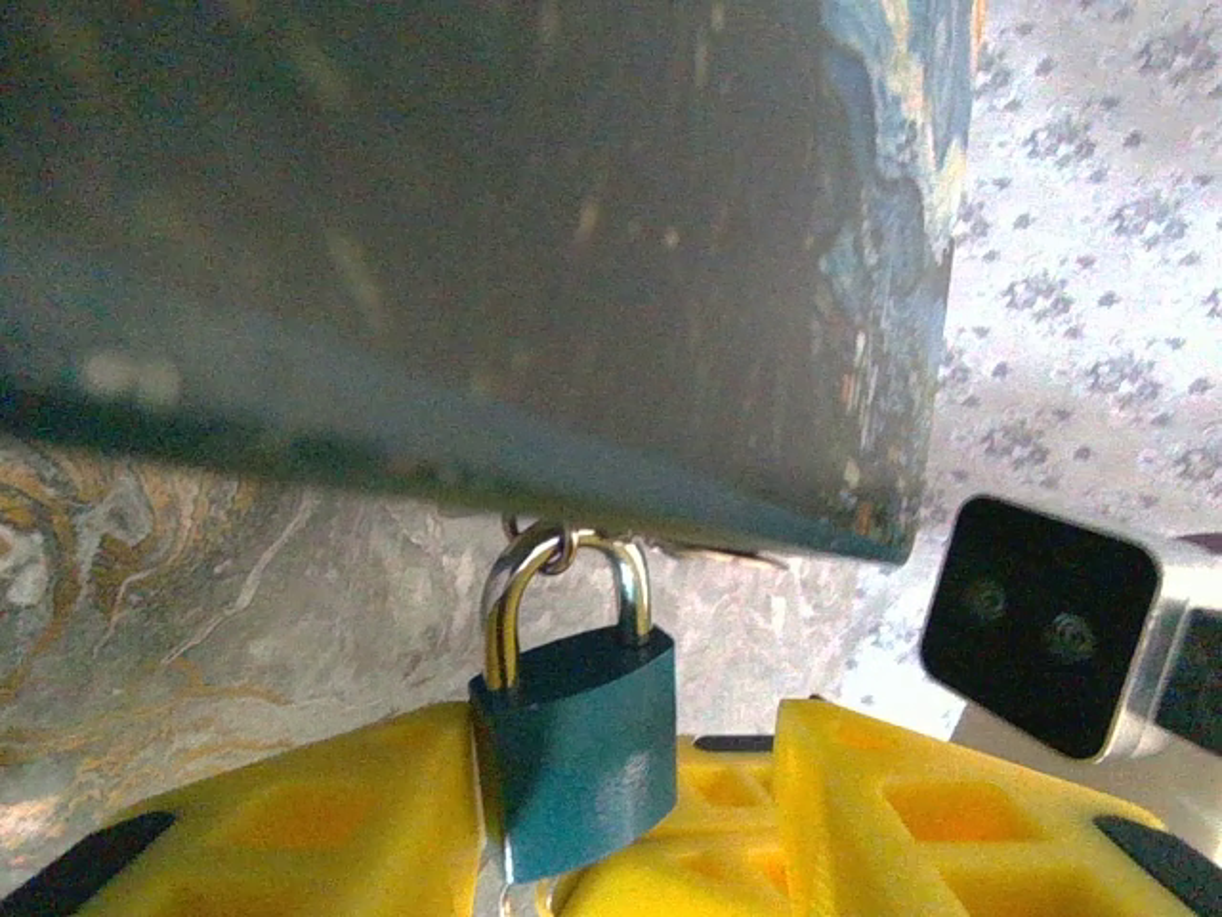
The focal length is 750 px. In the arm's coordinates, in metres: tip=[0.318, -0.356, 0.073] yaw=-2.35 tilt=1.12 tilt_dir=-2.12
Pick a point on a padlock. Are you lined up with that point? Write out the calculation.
Padlock: at (575, 715)
Where the gripper would land if lowered vertically: (314, 646)
Gap right in the image ~ -0.007 m, after correcting for the viewing angle (in raw pixels, the point is right of the landing spot)
Gap up in the image ~ 0.007 m, after correcting for the viewing angle (in raw pixels, the point is below the landing spot)
Image right, in the arm's axes = (cos(yaw), sin(yaw)) = (cos(-2.35), sin(-2.35)) = (-0.703, -0.711)
Image up, in the arm's axes = (-sin(yaw), cos(yaw)) = (0.711, -0.703)
Move = gap right * image right + gap up * image up = -0.007 * (-0.703, -0.711) + 0.007 * (0.711, -0.703) = (0.010, 0.000) m
New position = tip + move = (0.318, -0.356) + (0.010, 0.000) = (0.328, -0.356) m
Distance to move = sqrt(0.010**2 + 0.000**2) = 0.010 m
Lined up (within 0.02 m)? 0.010 < 0.02, so yes
